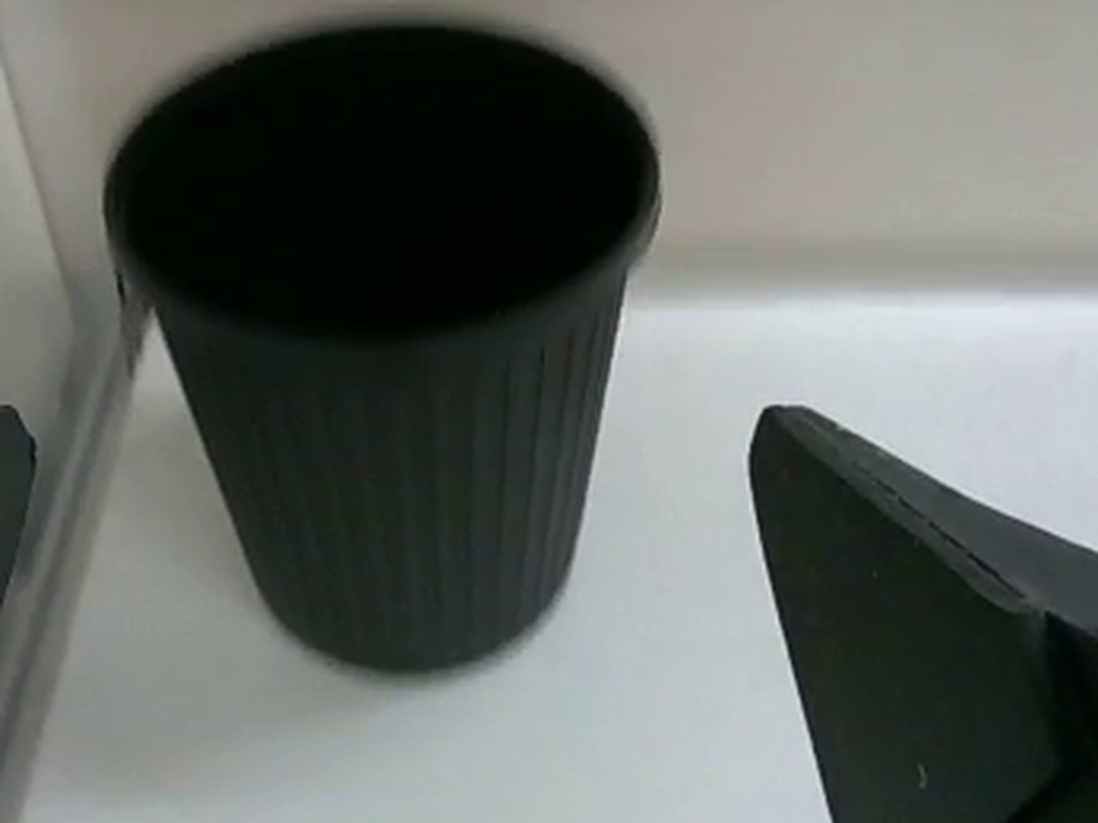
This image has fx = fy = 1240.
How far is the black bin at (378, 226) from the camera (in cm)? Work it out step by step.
Actual size ≈ 31.4 cm
Opposite edges: (311, 30), (555, 597)
Size in the image = √((555 - 311)² + (597 - 30)²) = 617 px
Distance from the camera = focal length × actual size / size in the image = 1240 × 31.4 / 617 = 63.1 cm
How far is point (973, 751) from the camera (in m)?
0.092
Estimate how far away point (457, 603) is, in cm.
59.4
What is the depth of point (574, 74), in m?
0.576
